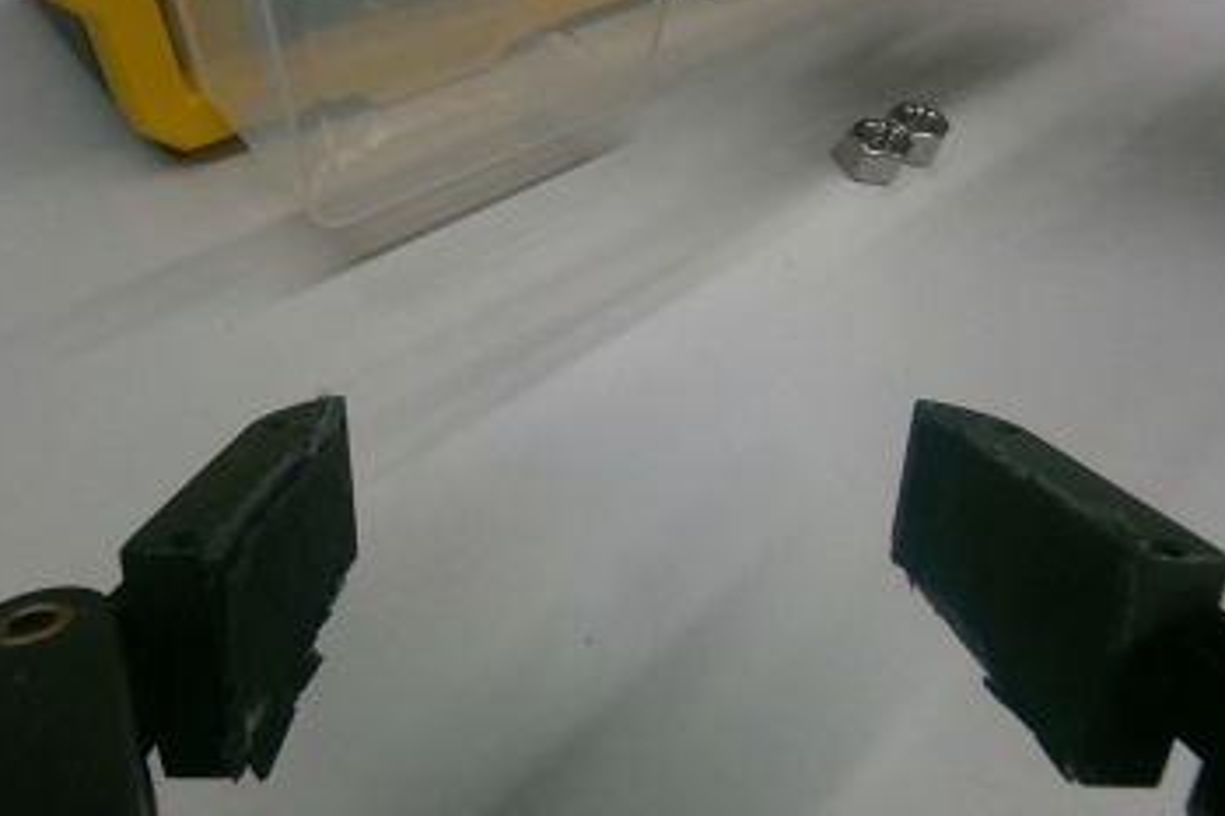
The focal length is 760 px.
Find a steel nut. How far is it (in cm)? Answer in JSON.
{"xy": [873, 152], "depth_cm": 26.1}
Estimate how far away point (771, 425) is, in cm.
20.3
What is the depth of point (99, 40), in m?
0.214
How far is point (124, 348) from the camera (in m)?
0.204
